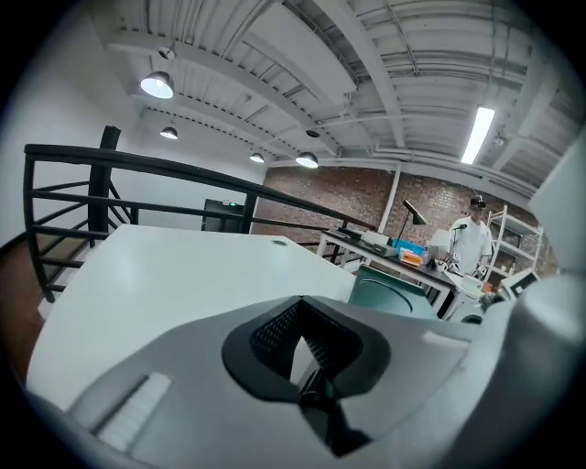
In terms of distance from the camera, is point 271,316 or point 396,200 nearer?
point 271,316

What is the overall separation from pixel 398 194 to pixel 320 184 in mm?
1833

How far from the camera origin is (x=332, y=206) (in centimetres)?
312.8

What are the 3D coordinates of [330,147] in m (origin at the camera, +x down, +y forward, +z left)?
(-1.967, 2.890, -0.814)

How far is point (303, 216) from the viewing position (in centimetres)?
329.8

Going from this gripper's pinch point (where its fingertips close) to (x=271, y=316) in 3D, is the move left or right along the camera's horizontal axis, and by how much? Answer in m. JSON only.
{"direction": "left", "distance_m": 0.022}

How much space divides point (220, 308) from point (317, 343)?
152 millimetres

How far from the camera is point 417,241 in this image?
80.37 inches

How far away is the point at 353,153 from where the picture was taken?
296.7 cm

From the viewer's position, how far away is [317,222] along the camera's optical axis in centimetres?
306.9

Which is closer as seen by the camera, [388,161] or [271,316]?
[271,316]

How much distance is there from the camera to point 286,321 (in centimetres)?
8.4

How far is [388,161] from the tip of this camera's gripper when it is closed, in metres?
3.402

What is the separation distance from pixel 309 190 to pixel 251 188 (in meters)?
3.075

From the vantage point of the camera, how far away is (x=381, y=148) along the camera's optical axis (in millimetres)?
2341

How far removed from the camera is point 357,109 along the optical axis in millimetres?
1715

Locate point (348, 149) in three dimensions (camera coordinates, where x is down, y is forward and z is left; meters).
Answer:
(-2.074, 3.058, -1.338)

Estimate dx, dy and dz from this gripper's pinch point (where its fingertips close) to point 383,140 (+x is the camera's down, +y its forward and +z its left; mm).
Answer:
(-1916, 2120, -1781)

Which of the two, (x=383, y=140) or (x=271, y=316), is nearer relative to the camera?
(x=271, y=316)

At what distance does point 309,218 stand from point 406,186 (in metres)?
2.223

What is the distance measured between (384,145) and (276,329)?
347.3 centimetres

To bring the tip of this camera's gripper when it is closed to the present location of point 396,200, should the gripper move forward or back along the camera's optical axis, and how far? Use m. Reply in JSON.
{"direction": "forward", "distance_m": 2.242}

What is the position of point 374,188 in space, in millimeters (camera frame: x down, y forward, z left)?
(-935, 2648, -1681)

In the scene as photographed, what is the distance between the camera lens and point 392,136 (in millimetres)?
1992

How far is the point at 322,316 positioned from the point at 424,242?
2988 mm
